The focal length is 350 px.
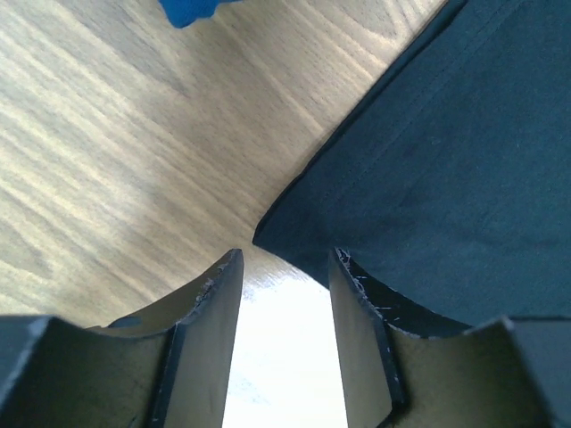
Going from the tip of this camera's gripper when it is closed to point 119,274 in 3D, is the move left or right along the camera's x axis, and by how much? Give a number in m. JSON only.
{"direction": "left", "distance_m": 0.070}

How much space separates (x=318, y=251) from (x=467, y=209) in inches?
2.98

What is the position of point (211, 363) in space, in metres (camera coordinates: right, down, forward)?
(-0.020, 0.040, 0.090)

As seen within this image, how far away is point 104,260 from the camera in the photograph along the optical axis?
14.7 centimetres

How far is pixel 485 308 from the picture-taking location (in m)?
0.186

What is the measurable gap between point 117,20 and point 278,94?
0.064 metres

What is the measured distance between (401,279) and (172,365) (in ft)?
0.446

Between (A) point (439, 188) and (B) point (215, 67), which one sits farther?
(A) point (439, 188)

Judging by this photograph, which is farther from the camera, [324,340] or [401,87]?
[324,340]

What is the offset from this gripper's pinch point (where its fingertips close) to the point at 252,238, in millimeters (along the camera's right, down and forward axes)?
(-13, -6, 6)

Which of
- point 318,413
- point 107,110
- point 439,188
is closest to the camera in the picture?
point 107,110

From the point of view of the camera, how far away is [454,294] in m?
0.180

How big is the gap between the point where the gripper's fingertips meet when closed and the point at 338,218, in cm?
3.1

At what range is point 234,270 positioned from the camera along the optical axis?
0.419 feet

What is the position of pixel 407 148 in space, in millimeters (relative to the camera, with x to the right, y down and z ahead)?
(54, -28, 155)

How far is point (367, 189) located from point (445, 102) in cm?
5.1

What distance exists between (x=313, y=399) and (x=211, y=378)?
112mm

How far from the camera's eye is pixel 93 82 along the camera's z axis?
13.1 cm

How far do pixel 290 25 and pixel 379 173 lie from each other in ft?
0.235

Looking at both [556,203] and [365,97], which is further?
[556,203]

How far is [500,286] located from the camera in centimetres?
18.4

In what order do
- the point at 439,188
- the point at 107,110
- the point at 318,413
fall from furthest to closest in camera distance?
the point at 318,413 → the point at 439,188 → the point at 107,110

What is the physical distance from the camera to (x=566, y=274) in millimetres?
189

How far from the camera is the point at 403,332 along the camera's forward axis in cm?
6.0

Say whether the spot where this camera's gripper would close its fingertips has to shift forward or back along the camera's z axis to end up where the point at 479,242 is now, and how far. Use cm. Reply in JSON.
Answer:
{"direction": "forward", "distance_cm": 2.5}

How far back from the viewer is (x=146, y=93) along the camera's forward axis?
0.134 m

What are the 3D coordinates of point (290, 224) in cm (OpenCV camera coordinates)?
(0.2, 0.5, 15.6)
